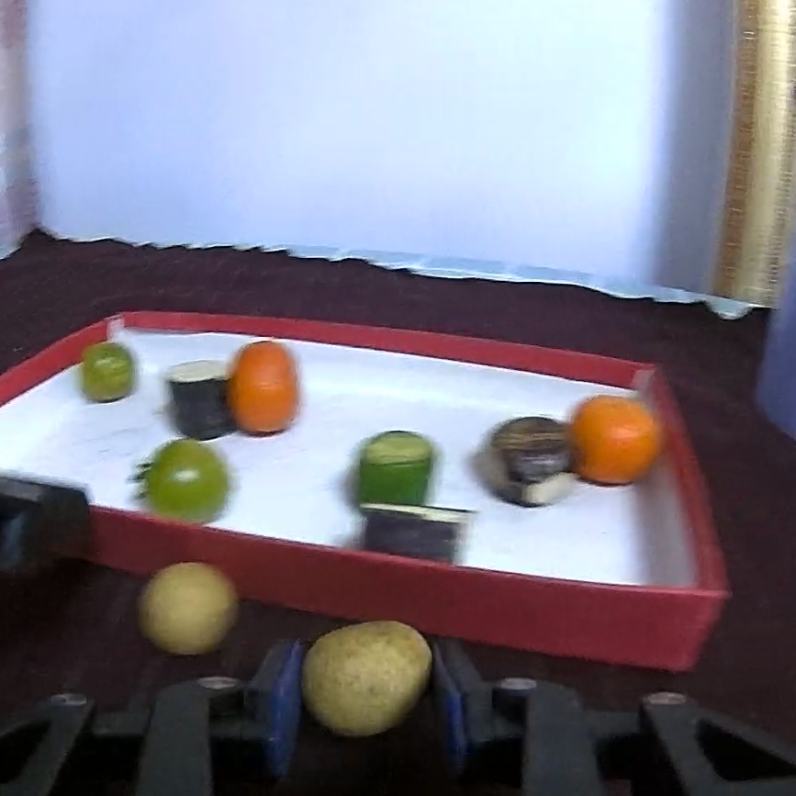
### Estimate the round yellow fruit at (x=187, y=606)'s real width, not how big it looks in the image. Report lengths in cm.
3.0 centimetres

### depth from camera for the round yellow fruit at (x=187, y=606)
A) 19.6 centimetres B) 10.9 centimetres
A)

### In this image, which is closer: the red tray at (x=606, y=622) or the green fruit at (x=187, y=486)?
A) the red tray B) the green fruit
A)

